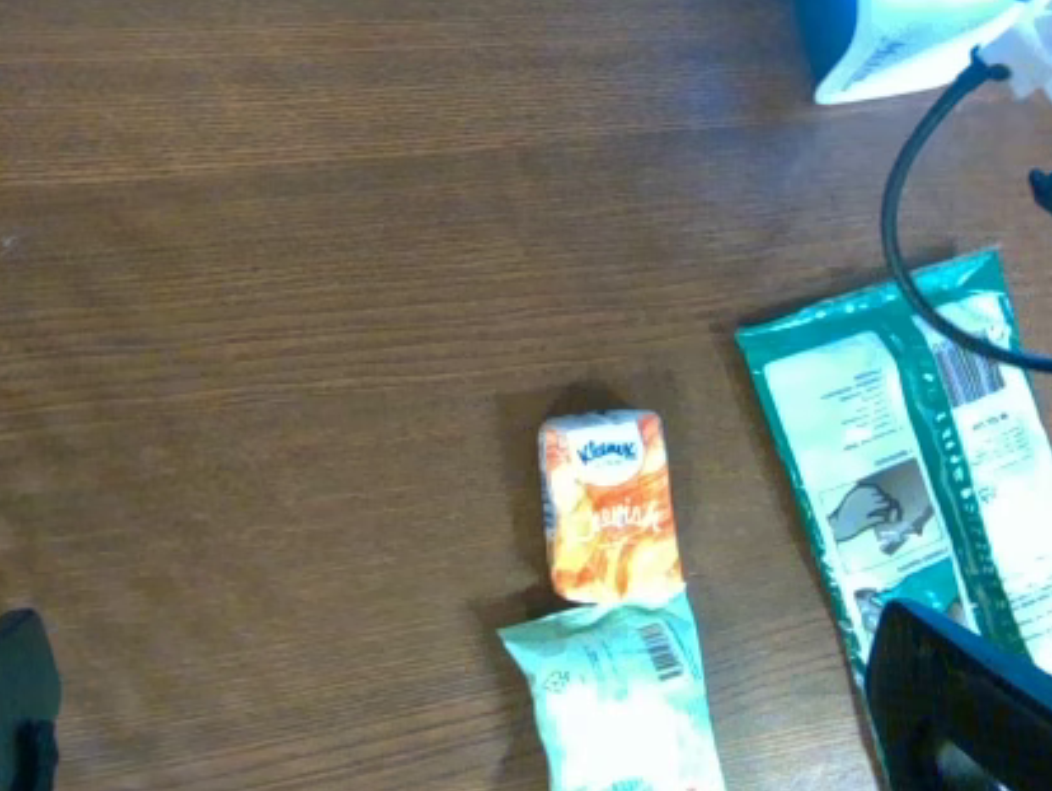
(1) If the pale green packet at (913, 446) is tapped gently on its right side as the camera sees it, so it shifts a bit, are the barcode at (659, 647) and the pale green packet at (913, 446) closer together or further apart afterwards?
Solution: Closer together
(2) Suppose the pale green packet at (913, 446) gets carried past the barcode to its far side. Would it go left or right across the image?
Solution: Left
